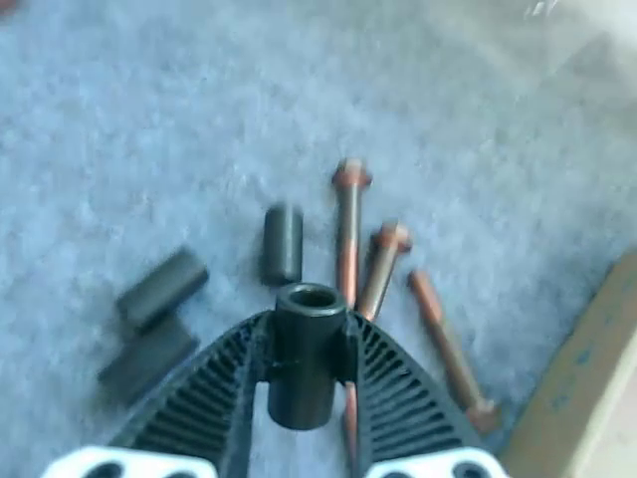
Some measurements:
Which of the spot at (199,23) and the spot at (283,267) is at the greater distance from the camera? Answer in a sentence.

The spot at (199,23) is deeper.

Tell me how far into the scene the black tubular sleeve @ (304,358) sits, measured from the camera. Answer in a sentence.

It's roughly 11.3 cm from the lens.

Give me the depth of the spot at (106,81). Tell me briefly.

Roughly 24.0 cm from the viewpoint.

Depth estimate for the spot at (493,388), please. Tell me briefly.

About 19.9 cm.

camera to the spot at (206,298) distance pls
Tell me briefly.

About 19.3 cm.

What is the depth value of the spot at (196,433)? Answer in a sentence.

The camera is 8.0 cm from the spot at (196,433).

